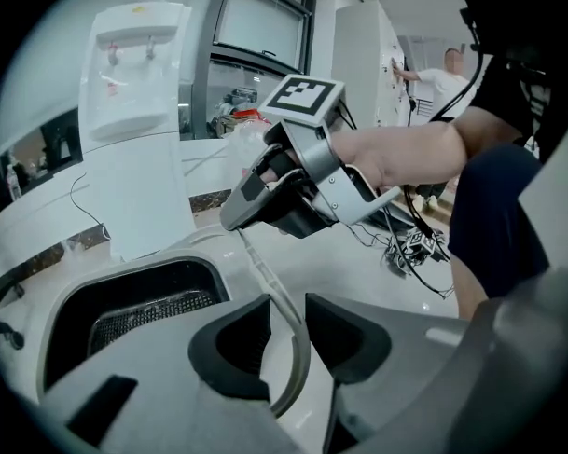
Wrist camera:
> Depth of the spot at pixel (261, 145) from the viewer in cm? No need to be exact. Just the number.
56
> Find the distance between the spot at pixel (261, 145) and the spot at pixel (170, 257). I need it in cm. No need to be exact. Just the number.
57
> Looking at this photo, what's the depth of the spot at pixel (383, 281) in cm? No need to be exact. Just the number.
41
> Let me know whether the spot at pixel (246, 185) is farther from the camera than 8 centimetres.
Yep
